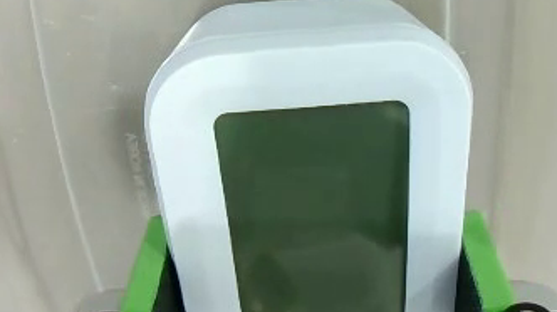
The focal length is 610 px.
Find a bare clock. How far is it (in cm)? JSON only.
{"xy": [309, 208], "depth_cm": 11.9}
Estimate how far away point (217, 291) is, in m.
0.122
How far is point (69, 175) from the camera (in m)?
0.177
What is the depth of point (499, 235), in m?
0.199
